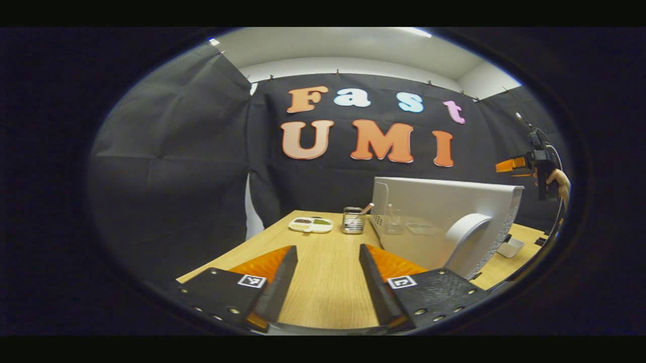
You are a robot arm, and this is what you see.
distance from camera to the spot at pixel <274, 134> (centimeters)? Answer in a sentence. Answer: The spot at pixel <274, 134> has a depth from the camera of 97 cm.
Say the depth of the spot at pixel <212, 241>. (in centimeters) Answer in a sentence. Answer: From where the picture was taken, the spot at pixel <212, 241> is about 71 cm away.
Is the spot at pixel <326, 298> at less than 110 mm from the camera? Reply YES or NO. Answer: NO
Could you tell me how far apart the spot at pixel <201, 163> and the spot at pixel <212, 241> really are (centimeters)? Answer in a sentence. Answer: The vector from the spot at pixel <201, 163> to the spot at pixel <212, 241> has a length of 50 cm.
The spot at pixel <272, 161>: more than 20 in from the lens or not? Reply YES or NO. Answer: YES
